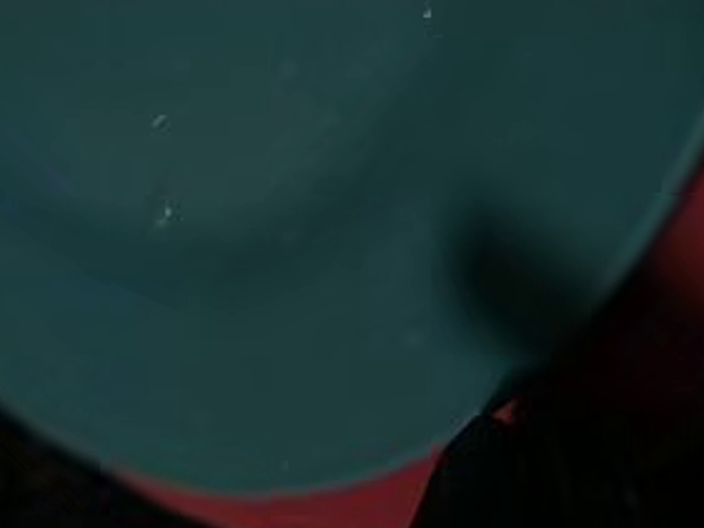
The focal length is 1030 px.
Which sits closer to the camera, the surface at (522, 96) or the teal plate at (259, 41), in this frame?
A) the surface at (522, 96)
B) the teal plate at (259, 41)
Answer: A) the surface at (522, 96)
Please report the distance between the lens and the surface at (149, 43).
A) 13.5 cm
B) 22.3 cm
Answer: A) 13.5 cm
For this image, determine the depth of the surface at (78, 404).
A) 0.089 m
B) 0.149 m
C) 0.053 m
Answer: B) 0.149 m
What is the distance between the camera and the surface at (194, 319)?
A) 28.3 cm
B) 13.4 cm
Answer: B) 13.4 cm
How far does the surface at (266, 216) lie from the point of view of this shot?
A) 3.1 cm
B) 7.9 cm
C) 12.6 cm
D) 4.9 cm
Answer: C) 12.6 cm
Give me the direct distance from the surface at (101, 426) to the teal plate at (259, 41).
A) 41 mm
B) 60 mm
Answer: B) 60 mm
